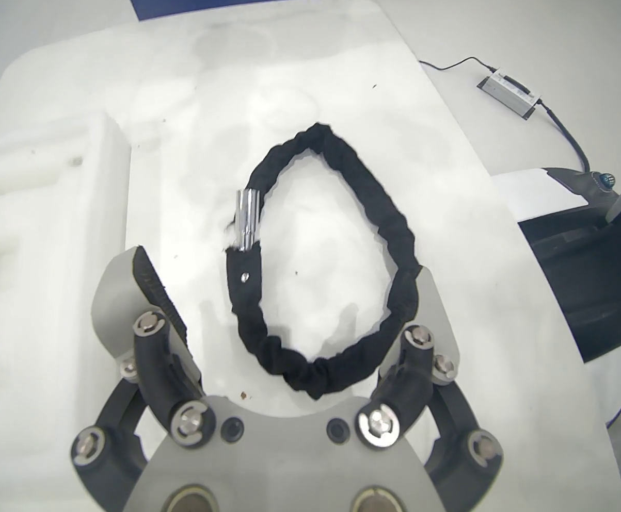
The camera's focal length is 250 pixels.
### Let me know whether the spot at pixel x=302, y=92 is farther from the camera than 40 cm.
no

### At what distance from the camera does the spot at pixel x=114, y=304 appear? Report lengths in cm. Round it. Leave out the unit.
8

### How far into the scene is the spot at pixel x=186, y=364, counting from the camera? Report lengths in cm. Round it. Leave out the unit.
8

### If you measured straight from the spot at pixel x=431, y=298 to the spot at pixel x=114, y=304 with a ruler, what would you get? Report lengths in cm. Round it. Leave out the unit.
12

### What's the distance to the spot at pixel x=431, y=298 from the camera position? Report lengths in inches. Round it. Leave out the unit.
4

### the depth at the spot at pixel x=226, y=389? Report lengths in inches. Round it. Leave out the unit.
7

